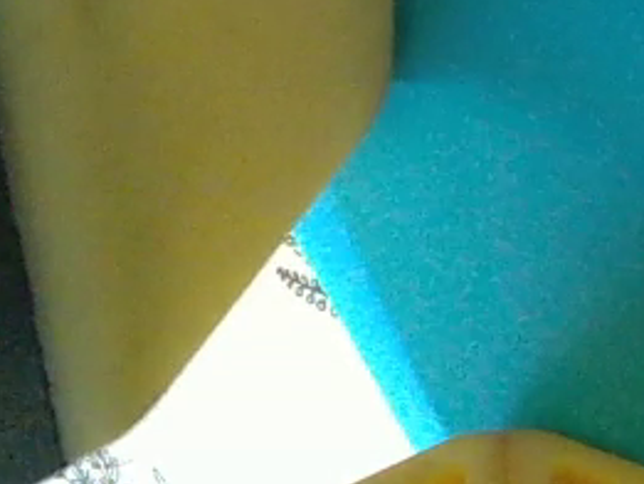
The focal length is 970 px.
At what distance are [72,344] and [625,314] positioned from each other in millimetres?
43

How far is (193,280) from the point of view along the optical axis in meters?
0.070

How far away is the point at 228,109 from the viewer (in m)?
0.066

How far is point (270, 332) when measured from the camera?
11.4 centimetres

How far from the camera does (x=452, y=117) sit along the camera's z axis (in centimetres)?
8.4

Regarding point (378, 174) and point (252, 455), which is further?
point (252, 455)

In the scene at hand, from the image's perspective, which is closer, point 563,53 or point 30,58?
point 30,58

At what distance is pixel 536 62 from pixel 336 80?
0.016m

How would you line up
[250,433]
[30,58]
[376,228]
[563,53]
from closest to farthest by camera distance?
[30,58]
[563,53]
[376,228]
[250,433]

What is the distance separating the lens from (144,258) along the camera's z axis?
0.065 meters

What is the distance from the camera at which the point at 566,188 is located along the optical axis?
79 mm

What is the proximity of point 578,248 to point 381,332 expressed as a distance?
0.026 meters

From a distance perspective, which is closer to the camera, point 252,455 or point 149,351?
point 149,351

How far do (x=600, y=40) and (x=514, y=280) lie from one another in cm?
2.4

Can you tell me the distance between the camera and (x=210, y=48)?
2.45 inches

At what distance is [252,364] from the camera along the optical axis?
118 millimetres

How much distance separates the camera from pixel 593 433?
86 millimetres

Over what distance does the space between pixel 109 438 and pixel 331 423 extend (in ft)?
0.149

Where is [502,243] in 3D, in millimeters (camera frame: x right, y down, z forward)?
(16, 0, 85)

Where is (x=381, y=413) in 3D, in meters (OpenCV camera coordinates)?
(0.007, 0.018, 0.106)

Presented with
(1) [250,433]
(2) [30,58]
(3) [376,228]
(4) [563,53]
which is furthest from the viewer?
(1) [250,433]

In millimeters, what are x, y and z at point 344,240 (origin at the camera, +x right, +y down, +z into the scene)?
(2, 0, 98)

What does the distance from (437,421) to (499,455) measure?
0.014m
